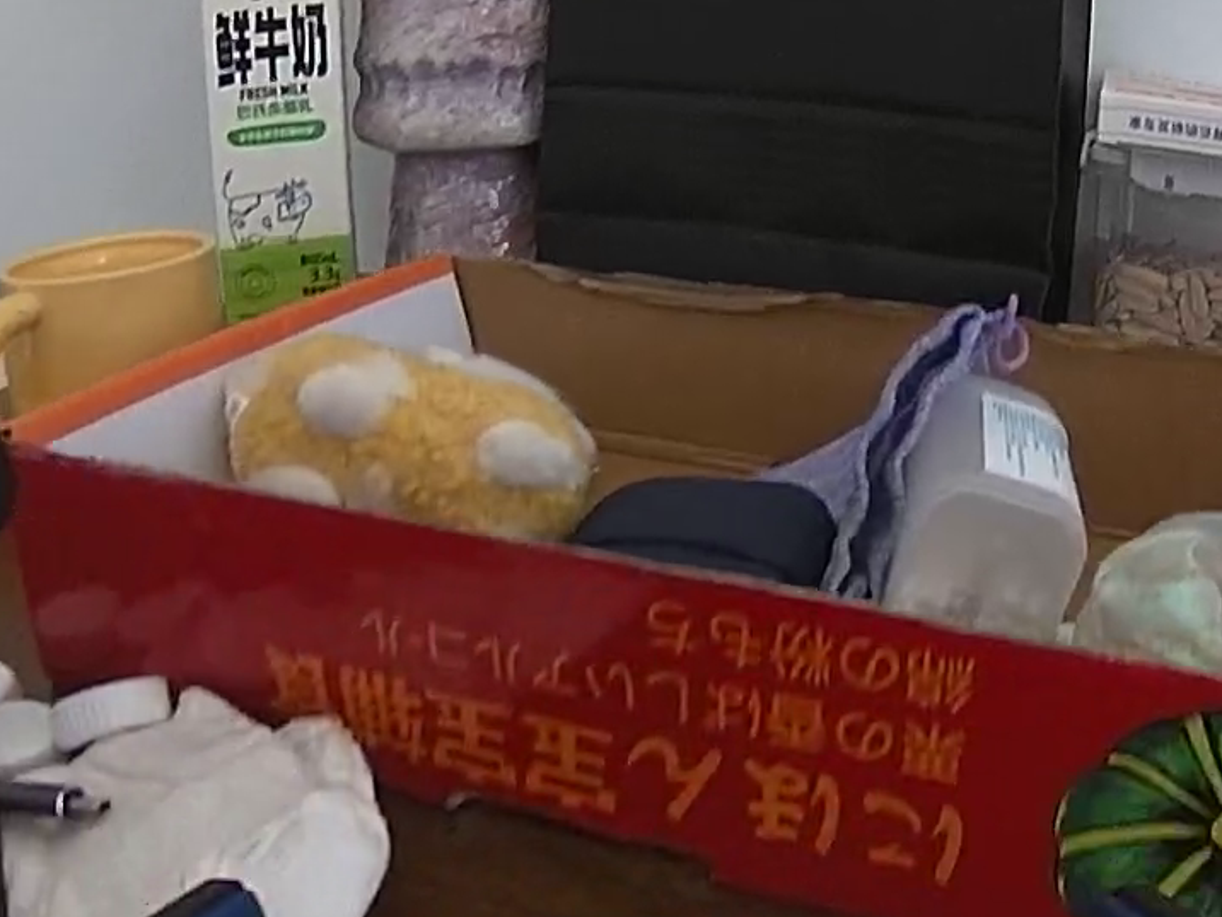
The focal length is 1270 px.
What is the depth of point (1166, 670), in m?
0.194
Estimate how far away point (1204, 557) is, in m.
0.258
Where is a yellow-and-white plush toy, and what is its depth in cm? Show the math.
Location: (439, 436)
Edge pixels: (235, 397), (594, 466)
Span in pixels = sqrt((594 - 235)**2 + (466 - 397)**2) = 366 px
Physical span ~ 10.0 cm
Depth = focal length * physical span / span in pixels = 1270 * 10.0 / 366 = 34.7 cm
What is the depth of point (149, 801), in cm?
23.7
